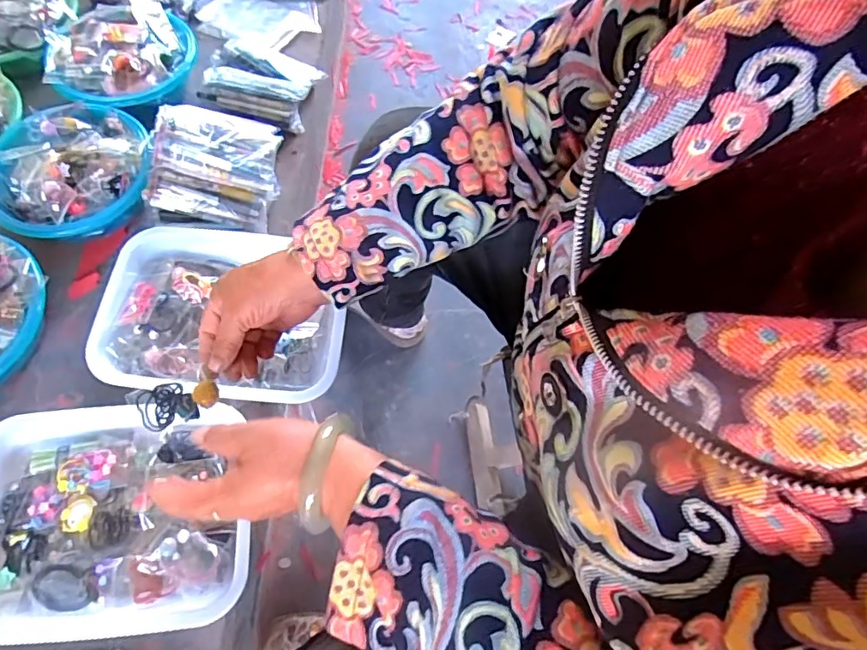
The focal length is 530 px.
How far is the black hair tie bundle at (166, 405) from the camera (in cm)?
43.8
